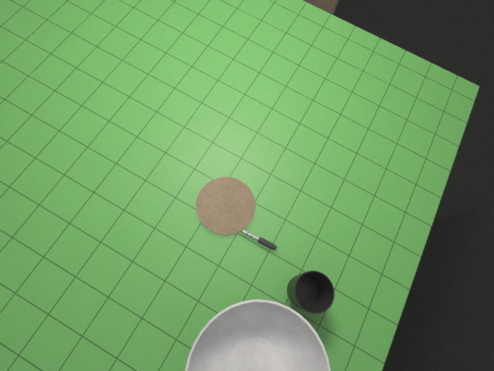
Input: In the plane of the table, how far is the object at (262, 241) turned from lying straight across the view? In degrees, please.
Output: Around 27°
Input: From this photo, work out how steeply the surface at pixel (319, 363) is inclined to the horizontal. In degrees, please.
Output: Around 68°
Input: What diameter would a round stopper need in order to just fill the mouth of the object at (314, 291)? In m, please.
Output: Around 0.053 meters
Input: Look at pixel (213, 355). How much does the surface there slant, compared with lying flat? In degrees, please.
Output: Around 43°
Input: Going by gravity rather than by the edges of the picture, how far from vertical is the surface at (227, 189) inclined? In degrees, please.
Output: Around 90°
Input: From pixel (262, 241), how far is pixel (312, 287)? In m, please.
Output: Around 0.104 meters
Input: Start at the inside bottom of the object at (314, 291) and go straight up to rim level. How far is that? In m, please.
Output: Around 0.061 meters
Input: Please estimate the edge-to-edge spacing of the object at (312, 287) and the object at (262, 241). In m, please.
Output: Around 0.049 meters
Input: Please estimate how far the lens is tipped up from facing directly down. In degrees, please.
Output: Around 19°
